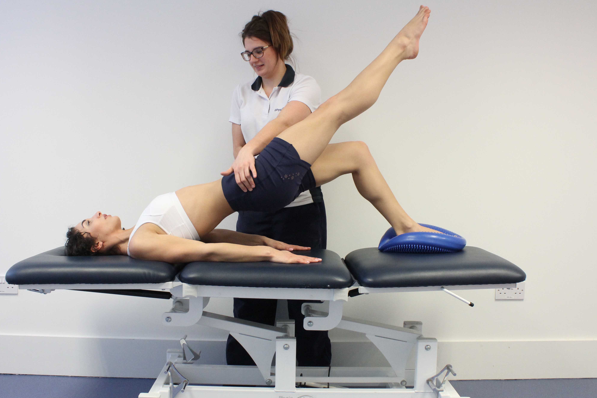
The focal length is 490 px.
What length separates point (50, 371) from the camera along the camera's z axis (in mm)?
2145

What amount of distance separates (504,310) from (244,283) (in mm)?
1366

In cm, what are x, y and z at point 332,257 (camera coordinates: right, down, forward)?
(11, 19, 161)

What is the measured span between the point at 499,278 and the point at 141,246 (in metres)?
1.04

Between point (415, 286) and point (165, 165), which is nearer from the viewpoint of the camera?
point (415, 286)

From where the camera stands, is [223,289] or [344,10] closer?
[223,289]

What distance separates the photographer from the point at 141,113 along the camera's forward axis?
7.09ft

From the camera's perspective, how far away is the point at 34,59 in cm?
216

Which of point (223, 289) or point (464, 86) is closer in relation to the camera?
point (223, 289)

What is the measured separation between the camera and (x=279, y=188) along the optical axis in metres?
1.56

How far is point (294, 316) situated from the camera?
2.02 m

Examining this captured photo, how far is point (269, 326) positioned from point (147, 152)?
991 mm

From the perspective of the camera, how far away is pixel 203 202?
1.66 meters

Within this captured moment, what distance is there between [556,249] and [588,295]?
0.84ft

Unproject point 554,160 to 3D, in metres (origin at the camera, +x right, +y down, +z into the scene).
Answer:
(1.12, -0.17, 2.17)

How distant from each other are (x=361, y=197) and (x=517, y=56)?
904 millimetres

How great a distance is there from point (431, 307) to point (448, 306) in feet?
0.27

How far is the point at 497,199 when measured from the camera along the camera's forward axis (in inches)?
85.4

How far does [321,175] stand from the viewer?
1.69m

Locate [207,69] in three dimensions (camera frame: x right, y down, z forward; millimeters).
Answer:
(-390, -555, 2142)

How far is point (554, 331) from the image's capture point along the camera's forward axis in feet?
7.16
